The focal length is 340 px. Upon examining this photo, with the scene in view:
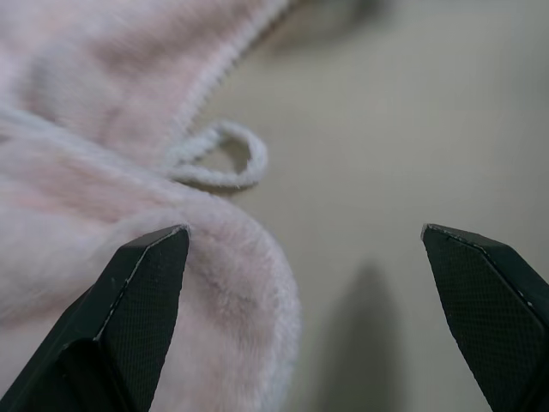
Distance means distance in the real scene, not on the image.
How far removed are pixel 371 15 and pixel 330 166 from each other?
0.10m

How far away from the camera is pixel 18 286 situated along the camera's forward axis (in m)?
0.09

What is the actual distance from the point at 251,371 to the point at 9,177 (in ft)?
0.34

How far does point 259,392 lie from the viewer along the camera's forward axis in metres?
0.10

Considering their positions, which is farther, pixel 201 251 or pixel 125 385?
pixel 201 251

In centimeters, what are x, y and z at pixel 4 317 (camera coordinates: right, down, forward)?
(-7.3, 3.0, 9.0)

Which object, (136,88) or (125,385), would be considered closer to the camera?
(125,385)

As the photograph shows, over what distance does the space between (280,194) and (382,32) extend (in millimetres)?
111

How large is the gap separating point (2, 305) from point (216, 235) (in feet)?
0.20

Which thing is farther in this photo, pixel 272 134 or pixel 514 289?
pixel 272 134

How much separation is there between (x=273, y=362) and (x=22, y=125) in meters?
0.12

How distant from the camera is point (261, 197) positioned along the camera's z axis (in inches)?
5.01

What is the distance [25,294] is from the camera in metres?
0.09

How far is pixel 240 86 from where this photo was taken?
0.16 m

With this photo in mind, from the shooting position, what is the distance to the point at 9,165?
0.385 feet

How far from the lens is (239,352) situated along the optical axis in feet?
0.33

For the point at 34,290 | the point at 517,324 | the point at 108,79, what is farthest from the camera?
the point at 108,79

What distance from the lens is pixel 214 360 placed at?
0.324 ft

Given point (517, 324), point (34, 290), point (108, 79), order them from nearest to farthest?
point (517, 324), point (34, 290), point (108, 79)

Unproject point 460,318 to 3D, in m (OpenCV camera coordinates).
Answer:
(0.045, 0.027, 0.081)

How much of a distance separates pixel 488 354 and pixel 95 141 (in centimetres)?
13.8

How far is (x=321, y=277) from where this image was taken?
11.2 centimetres

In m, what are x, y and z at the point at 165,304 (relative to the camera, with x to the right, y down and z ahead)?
(-0.027, 0.024, 0.083)
